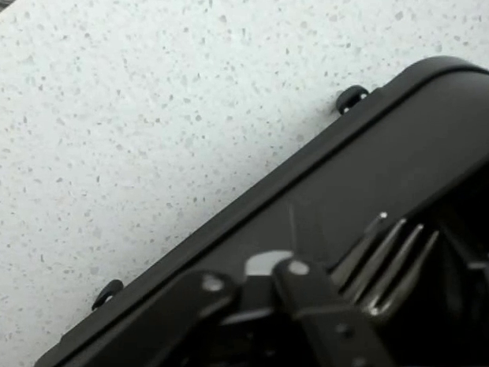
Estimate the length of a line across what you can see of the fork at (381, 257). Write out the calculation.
Physical size ≈ 1.8 cm
Edge pixels: (359, 239), (415, 284)
Size in the image = √((415 - 359)² + (284 - 239)²) = 72 px
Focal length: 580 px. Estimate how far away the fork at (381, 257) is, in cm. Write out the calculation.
Distance from the camera = focal length × physical size / size in the image = 580 × 1.8 / 72 = 14.5 cm
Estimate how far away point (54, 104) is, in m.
0.340
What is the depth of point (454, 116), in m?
0.196
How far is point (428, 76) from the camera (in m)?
0.251
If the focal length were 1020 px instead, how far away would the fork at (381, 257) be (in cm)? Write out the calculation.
Distance from the camera = focal length × physical size / size in the image = 1020 × 1.8 / 72 = 25.5 cm
